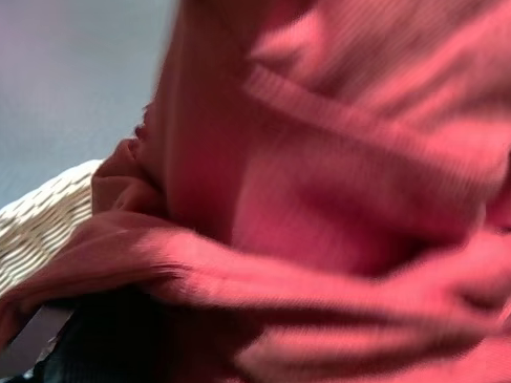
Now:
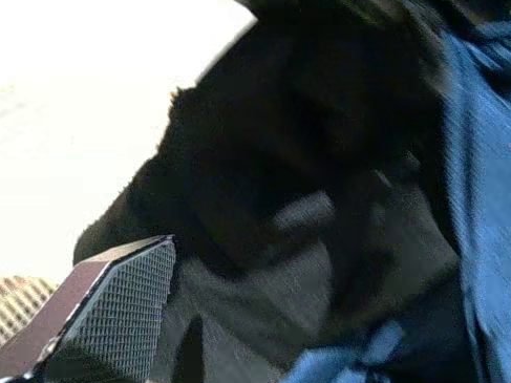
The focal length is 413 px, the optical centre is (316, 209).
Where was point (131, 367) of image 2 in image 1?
on the gripper
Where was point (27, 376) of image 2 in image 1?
on the gripper
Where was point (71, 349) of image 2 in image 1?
on the gripper
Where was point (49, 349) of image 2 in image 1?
on the gripper
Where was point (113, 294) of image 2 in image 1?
on the gripper
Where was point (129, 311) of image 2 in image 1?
on the gripper
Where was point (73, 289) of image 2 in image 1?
on the gripper
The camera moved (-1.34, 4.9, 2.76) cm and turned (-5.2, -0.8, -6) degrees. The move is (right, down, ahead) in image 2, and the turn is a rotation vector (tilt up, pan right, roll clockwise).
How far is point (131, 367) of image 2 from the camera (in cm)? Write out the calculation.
In image 1: it moves with the camera, so can't triangulate
Depth by eye ≈ 8.1 cm
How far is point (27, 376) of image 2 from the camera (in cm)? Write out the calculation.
In image 1: it moves with the camera, so can't triangulate
Depth by eye ≈ 5.4 cm
